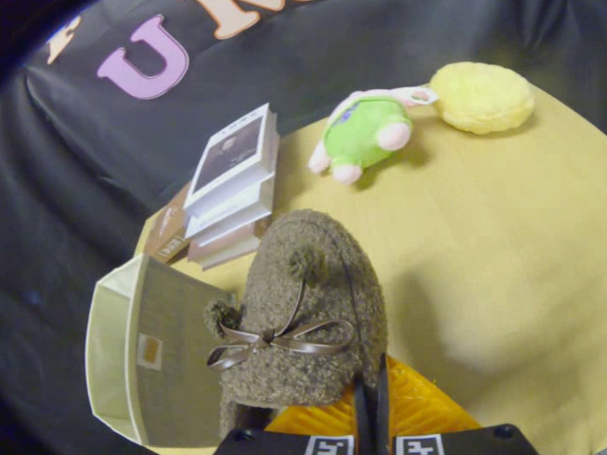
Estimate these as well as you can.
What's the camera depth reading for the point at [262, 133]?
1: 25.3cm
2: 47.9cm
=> 2: 47.9cm
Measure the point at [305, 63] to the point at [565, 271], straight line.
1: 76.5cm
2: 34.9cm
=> 1: 76.5cm
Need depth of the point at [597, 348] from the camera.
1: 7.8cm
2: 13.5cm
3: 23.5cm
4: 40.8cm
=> 2: 13.5cm
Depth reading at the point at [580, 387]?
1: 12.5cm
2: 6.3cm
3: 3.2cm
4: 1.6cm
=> 1: 12.5cm
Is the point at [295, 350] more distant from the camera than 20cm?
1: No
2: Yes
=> 1: No
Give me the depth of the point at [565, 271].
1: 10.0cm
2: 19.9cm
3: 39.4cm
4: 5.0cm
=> 2: 19.9cm
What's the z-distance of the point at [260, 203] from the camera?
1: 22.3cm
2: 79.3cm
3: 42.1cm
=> 3: 42.1cm
